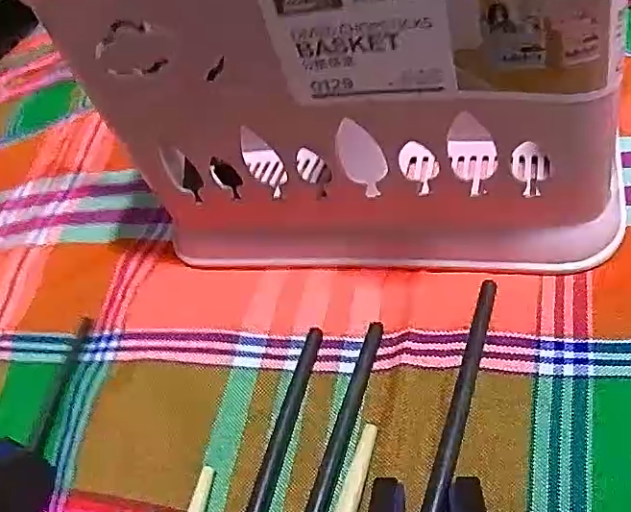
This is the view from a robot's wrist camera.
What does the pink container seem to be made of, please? It seems to be made of plastic.
Tell me which of the surface at (113,221) and the pink chopstick basket located at (366,70) sits nearer to the lens. pink chopstick basket located at (366,70)
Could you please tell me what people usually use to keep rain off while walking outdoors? An umbrella.
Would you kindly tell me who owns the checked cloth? Sorry, I can't tell from the photo.
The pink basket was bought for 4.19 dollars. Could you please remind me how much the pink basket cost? 4.19 dollars.
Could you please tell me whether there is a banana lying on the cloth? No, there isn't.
